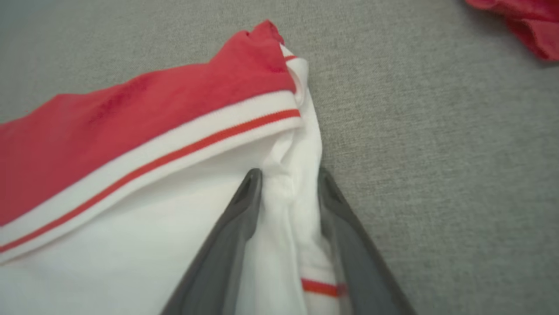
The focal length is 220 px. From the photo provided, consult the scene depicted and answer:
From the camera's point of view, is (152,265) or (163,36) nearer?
(152,265)

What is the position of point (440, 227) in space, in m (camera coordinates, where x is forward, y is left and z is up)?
(0.080, -0.062, -0.026)

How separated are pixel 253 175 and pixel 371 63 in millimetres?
83

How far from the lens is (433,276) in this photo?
0.076 m

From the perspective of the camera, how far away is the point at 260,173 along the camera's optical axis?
102mm

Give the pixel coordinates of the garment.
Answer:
[152,105]

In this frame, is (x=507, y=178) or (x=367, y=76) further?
(x=367, y=76)

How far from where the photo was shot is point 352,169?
0.093 m

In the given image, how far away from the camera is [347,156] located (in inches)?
3.76

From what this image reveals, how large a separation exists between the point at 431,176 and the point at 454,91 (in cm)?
4.4

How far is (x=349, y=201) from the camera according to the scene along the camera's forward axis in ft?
0.293

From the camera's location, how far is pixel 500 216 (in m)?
0.077

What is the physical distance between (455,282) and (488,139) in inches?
2.32

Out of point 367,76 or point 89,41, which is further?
point 89,41

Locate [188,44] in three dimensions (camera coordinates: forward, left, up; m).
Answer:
(0.148, 0.063, 0.079)

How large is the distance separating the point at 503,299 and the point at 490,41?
0.116 meters

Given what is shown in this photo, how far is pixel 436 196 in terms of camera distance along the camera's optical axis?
0.083 metres

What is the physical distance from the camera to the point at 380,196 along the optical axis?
0.088 metres
